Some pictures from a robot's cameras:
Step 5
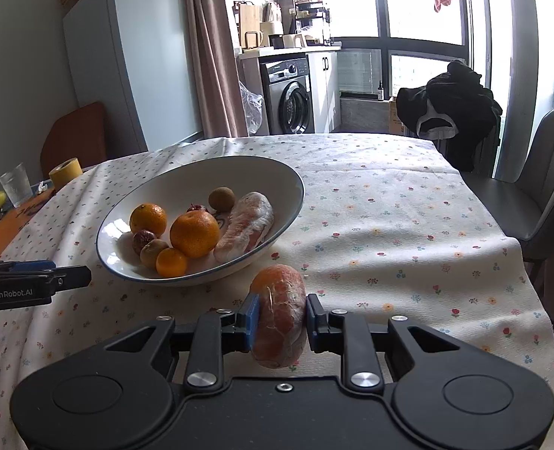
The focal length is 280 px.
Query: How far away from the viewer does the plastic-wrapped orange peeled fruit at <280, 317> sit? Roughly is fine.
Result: roughly 12cm
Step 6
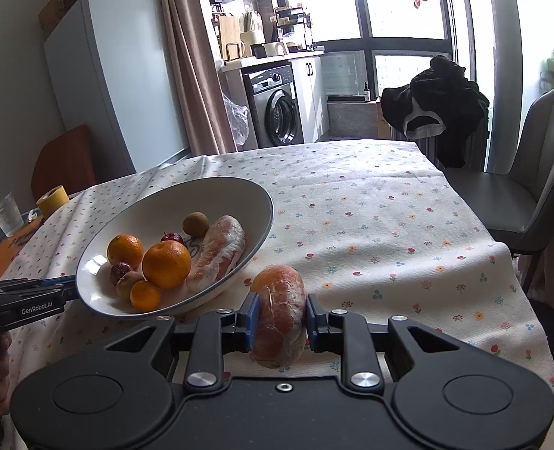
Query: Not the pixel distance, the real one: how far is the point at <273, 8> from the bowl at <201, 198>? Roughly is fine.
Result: roughly 286cm
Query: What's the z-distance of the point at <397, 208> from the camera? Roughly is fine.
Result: roughly 27cm
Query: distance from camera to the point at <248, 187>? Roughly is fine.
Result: roughly 29cm
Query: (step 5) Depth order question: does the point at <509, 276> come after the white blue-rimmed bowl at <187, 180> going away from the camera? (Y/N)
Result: N
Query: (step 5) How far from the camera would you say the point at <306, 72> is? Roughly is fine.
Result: roughly 188cm
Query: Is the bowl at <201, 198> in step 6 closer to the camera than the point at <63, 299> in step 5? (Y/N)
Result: N
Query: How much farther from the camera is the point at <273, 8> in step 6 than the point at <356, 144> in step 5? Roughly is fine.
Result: 176cm
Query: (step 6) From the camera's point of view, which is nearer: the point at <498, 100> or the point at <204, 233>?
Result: the point at <204, 233>
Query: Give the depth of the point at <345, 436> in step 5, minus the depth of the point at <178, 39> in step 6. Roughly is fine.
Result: -96cm
